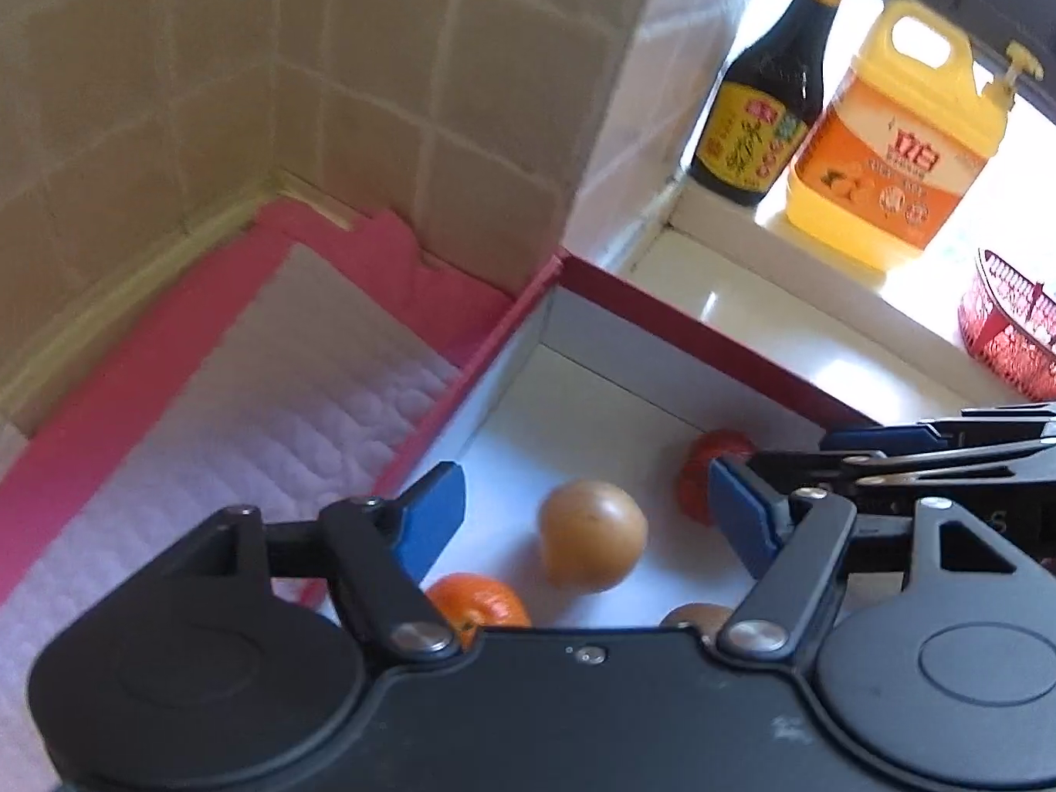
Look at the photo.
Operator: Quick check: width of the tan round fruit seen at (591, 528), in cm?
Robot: 3.6 cm
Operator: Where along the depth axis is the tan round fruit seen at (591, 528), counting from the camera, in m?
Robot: 0.180 m
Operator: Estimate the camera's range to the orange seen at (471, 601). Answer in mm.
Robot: 180 mm
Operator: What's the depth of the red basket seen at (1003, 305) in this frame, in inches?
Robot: 15.0 in
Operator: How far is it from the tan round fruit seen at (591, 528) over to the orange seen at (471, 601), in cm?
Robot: 5.1 cm
